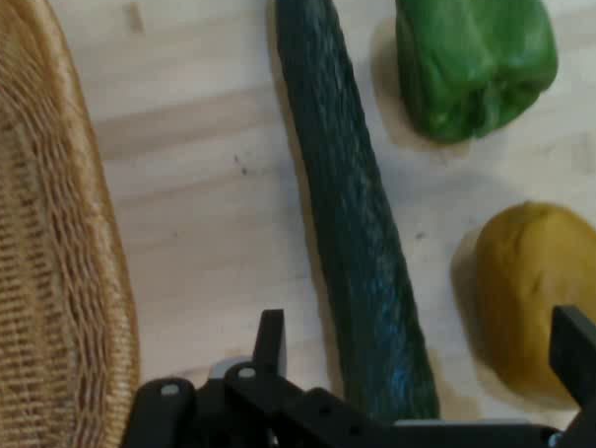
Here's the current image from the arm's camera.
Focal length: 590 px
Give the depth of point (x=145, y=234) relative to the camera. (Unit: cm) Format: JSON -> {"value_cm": 30.6}
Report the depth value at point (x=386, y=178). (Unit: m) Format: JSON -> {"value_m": 0.312}
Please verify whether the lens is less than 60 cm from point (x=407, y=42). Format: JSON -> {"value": true}
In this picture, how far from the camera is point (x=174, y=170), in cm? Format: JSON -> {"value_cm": 31.6}
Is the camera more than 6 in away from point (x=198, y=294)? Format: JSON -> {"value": true}
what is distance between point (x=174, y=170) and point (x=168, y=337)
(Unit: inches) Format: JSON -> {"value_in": 3.4}
